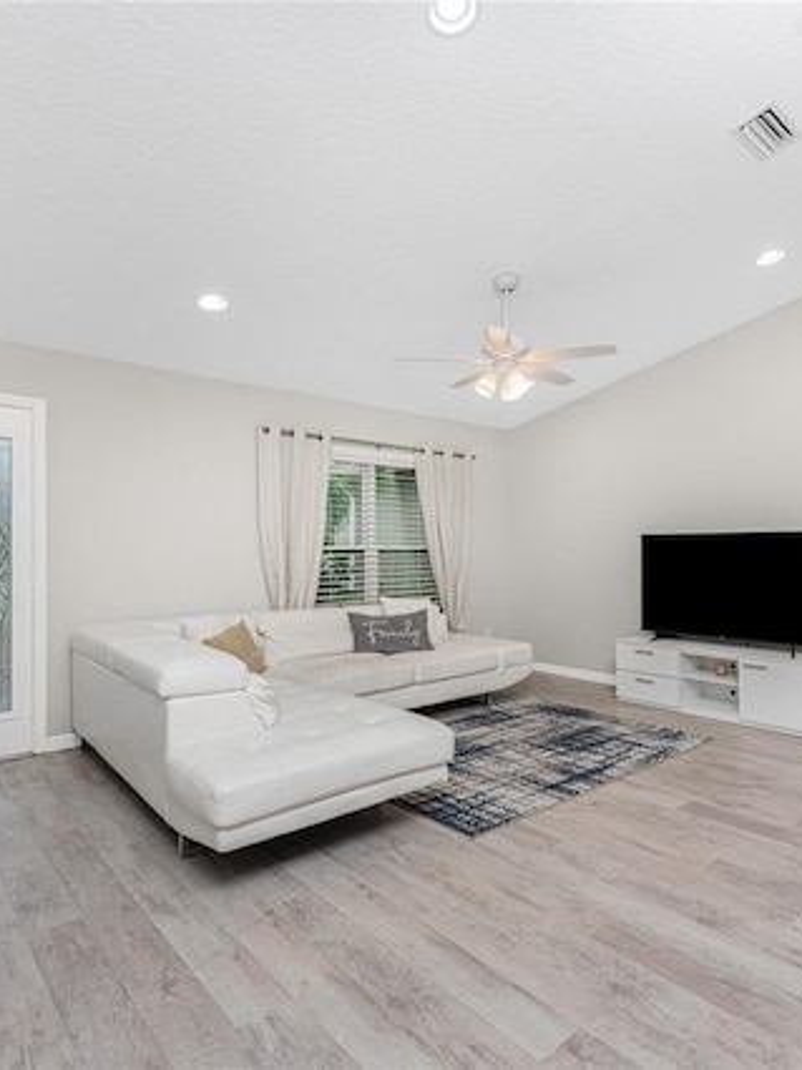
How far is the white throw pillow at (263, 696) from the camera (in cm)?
301.2
